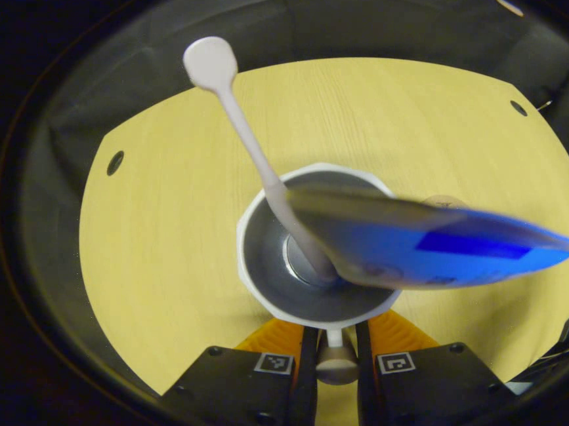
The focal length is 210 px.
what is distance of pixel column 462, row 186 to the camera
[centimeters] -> Approximately 18 cm.
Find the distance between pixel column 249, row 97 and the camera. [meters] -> The depth is 0.26 m.
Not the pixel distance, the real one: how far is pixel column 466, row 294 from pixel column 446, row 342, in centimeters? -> Looks like 7 cm.
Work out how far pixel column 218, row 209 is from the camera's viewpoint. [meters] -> 0.22 m from the camera.
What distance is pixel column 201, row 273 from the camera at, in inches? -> I'd estimate 8 in.
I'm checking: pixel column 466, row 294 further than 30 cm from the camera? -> nope
